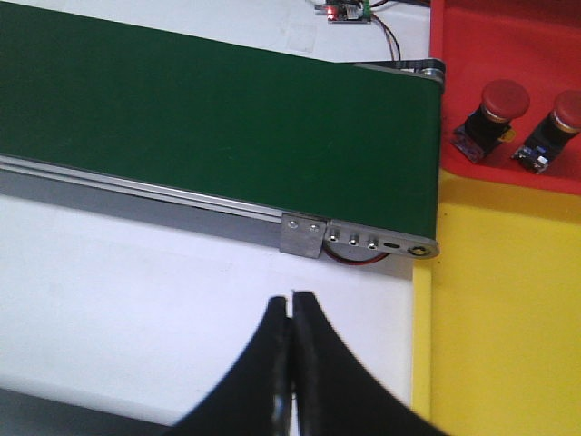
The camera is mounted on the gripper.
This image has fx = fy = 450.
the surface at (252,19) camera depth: 50 centimeters
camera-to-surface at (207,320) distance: 35 centimeters
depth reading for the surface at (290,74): 38 centimeters
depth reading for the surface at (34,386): 32 centimeters
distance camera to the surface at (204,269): 37 centimeters
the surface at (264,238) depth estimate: 38 centimeters
